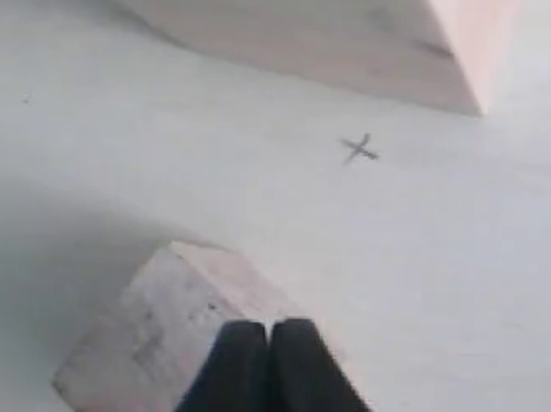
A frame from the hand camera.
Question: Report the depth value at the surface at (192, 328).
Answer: It's 15.8 centimeters away.

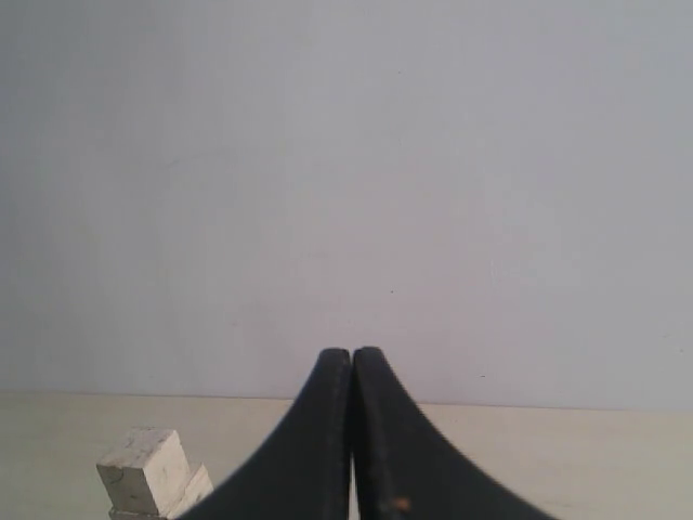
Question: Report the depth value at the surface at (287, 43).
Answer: It's 57.1 centimeters away.

